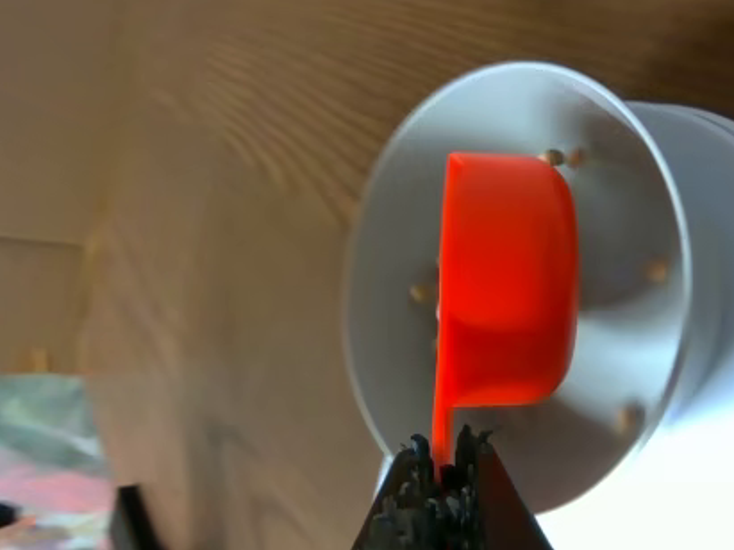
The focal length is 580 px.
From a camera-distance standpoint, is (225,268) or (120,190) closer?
(225,268)

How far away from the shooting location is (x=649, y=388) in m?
0.15

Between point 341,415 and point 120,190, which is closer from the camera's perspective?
point 341,415

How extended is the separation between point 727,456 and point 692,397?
17mm

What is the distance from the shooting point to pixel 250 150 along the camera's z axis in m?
0.48

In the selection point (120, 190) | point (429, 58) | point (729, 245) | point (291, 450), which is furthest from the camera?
point (120, 190)

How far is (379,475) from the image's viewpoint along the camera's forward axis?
0.31 meters

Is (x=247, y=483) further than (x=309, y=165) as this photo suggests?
Yes

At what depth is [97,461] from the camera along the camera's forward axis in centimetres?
103.3

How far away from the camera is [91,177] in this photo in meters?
0.85

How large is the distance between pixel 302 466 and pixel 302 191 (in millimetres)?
182

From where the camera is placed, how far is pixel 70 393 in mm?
967

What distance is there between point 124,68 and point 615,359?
2.689 feet

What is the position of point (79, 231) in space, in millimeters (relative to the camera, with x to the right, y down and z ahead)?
(-408, -62, 879)

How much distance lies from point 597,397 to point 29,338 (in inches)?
36.82

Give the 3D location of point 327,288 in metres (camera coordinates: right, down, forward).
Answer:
(-0.023, 0.009, 0.369)

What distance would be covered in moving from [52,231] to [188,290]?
1.341 ft

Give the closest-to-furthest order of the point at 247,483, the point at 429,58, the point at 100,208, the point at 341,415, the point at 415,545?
the point at 415,545
the point at 429,58
the point at 341,415
the point at 247,483
the point at 100,208

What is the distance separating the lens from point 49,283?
0.89 metres

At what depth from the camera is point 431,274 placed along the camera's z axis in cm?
21.0

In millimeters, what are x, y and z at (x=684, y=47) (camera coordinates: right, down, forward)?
(111, -80, 193)

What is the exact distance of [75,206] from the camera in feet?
2.82
